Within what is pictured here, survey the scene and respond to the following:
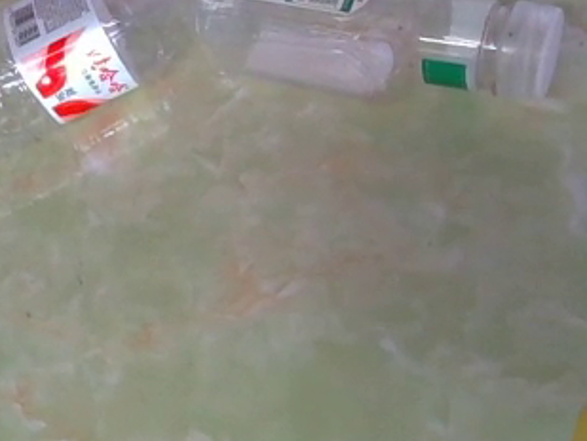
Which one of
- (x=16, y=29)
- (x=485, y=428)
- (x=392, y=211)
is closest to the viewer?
(x=485, y=428)

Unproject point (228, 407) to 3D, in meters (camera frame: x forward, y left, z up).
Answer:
(0.311, 0.027, -0.077)

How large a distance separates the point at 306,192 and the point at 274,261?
37 mm

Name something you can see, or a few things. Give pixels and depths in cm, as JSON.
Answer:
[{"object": "green-labelled bottle", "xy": [331, 18], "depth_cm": 32.2}, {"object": "red-labelled bottle", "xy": [18, 63], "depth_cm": 35.7}, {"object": "white cap", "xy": [530, 46], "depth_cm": 30.6}]

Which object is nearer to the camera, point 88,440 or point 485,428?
point 485,428

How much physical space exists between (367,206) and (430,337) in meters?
0.07

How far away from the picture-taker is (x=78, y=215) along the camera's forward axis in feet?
1.23

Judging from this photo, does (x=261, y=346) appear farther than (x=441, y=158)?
No

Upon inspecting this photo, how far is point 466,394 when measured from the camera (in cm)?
29.4

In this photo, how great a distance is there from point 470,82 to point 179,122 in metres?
0.15

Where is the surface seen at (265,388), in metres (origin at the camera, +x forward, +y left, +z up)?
(0.312, 0.013, -0.069)

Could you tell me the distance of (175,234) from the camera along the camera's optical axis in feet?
1.17

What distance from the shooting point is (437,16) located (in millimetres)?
322

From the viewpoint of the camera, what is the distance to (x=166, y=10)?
380mm

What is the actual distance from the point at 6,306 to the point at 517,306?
23.5cm

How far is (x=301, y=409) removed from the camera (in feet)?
1.00

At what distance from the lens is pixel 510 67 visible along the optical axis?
311 mm

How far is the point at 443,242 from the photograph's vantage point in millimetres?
324
